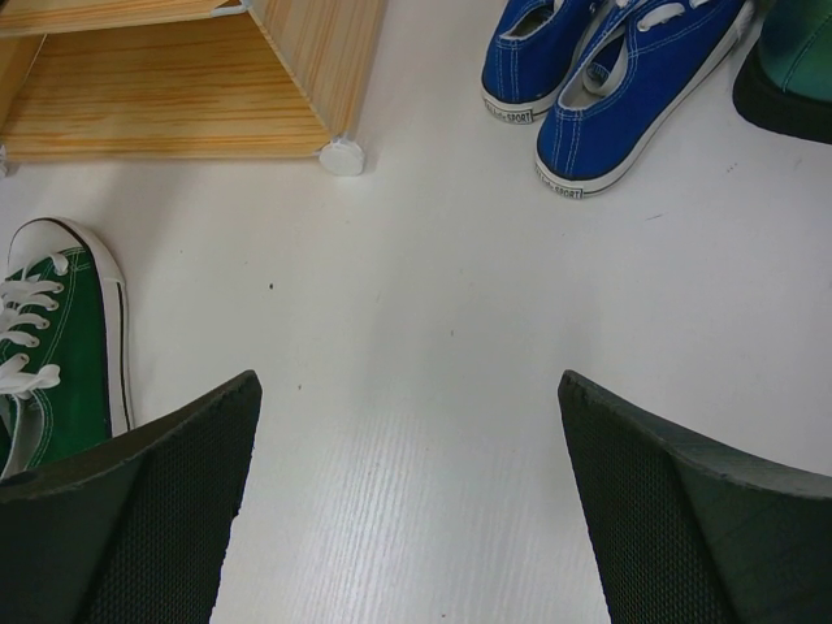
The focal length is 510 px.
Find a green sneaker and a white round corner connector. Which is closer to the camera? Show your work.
Green sneaker: at (65, 390), depth ≈ 36.6 cm
White round corner connector: at (342, 156), depth ≈ 40.7 cm
Depths: 36.6 < 40.7
Closer to the camera: green sneaker
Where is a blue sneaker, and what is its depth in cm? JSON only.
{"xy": [651, 51], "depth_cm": 33.6}
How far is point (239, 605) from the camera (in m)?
0.337
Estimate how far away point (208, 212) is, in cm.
45.3
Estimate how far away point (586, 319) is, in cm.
34.4
